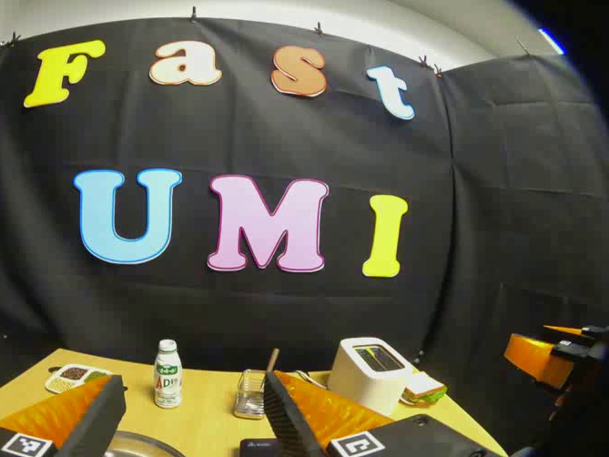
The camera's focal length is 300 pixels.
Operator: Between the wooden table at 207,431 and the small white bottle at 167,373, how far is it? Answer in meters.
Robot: 0.174 m
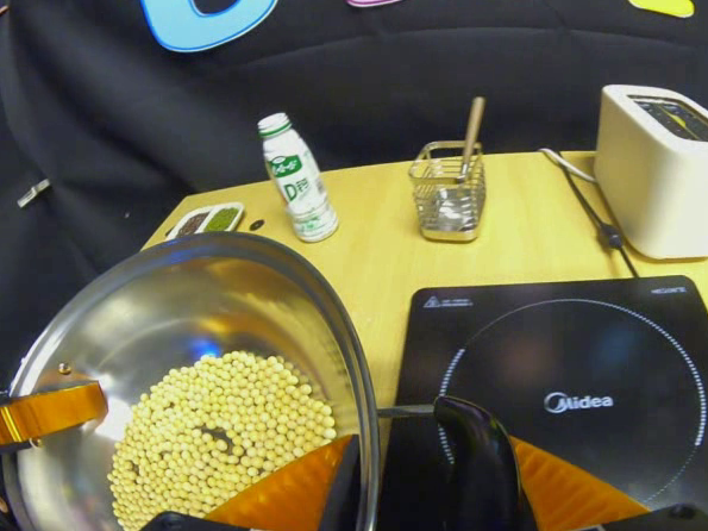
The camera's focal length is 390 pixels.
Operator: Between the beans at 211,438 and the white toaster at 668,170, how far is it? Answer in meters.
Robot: 0.447 m
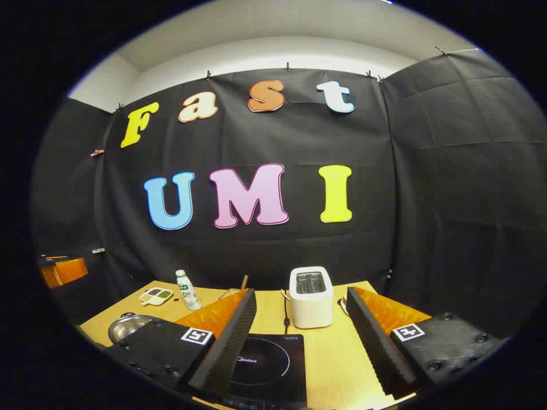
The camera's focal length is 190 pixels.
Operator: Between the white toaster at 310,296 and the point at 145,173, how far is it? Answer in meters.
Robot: 1.057 m
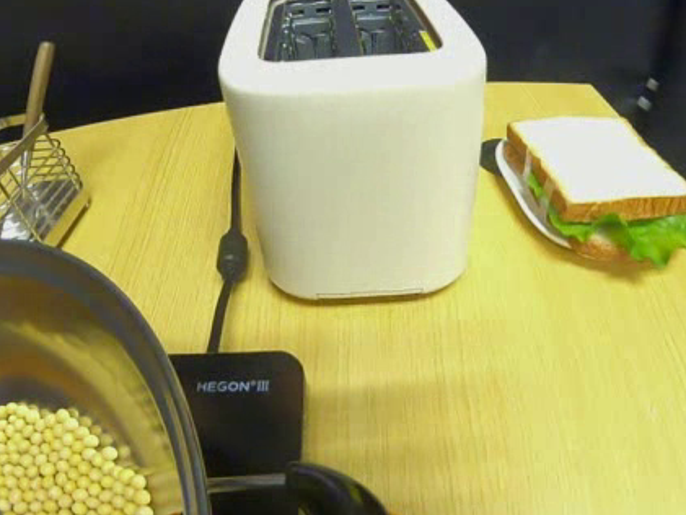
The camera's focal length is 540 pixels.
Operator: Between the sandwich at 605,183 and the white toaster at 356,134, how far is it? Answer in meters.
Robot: 0.178 m
